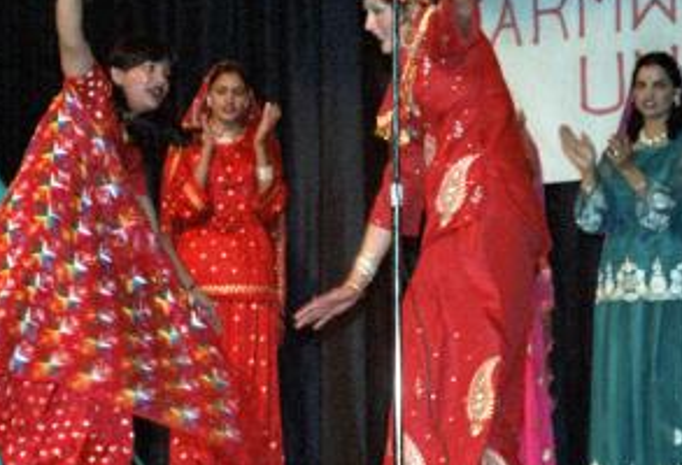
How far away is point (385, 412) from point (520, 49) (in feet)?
4.92

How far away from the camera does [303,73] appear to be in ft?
23.1

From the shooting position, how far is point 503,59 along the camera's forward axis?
250 inches

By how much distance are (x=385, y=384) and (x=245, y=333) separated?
588mm

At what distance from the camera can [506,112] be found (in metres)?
3.96

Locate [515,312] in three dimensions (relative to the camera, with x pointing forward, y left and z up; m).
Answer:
(3.88, -0.38, -0.17)

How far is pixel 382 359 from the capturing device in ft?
22.4

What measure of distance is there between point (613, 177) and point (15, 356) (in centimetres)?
224

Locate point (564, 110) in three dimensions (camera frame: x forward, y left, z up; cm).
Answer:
(621, -77, 42)

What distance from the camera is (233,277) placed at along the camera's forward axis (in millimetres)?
6640

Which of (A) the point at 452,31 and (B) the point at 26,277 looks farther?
(B) the point at 26,277

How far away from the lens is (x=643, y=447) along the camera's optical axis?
5.83 meters

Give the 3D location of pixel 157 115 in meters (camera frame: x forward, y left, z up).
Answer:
(6.92, 0.71, 0.46)

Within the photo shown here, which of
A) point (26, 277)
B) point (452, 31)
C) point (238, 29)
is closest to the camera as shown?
point (452, 31)

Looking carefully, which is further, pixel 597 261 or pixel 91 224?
pixel 597 261

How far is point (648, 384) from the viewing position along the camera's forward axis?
229 inches

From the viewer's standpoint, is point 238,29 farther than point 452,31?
Yes

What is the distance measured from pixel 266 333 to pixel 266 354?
8 centimetres

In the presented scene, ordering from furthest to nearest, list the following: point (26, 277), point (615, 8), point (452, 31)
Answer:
1. point (615, 8)
2. point (26, 277)
3. point (452, 31)

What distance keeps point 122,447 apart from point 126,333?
30 centimetres

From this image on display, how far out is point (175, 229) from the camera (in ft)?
22.1

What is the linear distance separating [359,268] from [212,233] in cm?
248

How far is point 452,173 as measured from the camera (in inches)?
155
